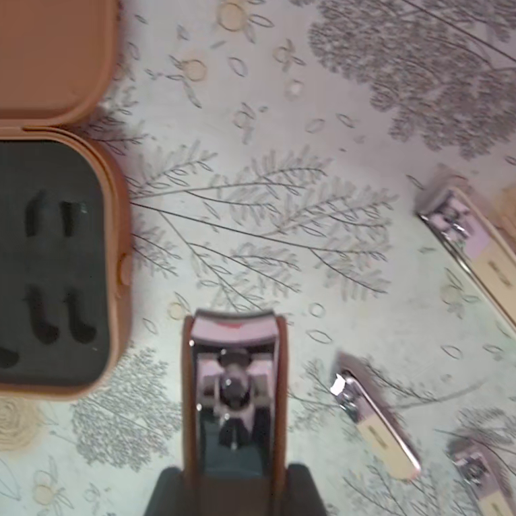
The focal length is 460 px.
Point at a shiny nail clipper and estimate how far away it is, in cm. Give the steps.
Pixel: (354, 389)
Endpoints: (337, 359), (404, 480)
Apparent size = sqrt((404 - 337)^2 + (480 - 359)^2) = 138 px
Real size: about 5.9 cm
Depth = focal length * real size / apparent size = 460 * 5.9 / 138 = 19.7 cm
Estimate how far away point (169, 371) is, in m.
0.211
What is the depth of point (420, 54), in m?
0.180
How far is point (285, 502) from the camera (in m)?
0.084
